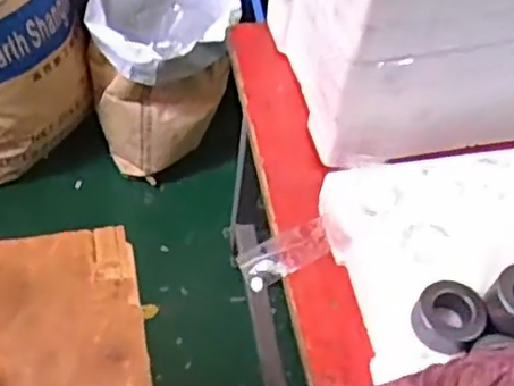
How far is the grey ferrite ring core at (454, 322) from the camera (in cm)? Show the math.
Edges: (410, 317), (488, 317)
True size ≈ 7.4 cm
Size in the image = 488 - 410 = 78 px
Focal length ≈ 710 px
Depth = focal length * true size / size in the image = 710 * 7.4 / 78 = 67.4 cm
